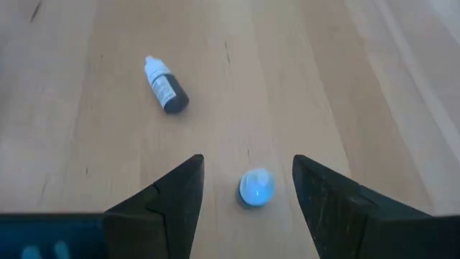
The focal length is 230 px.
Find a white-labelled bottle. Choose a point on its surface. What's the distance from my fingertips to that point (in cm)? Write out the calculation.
Where the fingertips would meet: pixel (252, 168), depth ≈ 10.9 cm
White-labelled bottle: pixel (167, 87), depth ≈ 15.8 cm
Ahead = object depth − fingertip depth = 15.8 − 10.9 = 4.9 cm
Right of the fingertips ≈ -5.3 cm
Down from the fingertips ≈ -4.7 cm
Distance = √(ahead² + right² + down²) = √(4.9² + (-5.3)² + (-4.7)²) = 8.6 cm
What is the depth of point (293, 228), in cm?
14.0
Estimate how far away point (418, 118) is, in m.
0.177
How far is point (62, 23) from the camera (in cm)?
20.1
